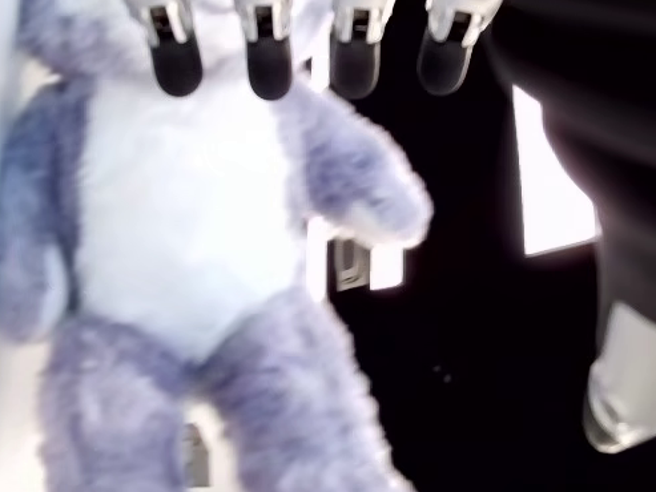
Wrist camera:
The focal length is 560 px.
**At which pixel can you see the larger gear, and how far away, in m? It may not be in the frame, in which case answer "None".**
None

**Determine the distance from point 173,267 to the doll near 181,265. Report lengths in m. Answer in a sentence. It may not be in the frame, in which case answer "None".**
They're about 0.002 m apart.

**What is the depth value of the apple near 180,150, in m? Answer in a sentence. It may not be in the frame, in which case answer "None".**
None

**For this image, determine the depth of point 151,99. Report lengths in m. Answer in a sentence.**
The depth is 0.132 m.

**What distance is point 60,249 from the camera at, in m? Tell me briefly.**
About 0.129 m.

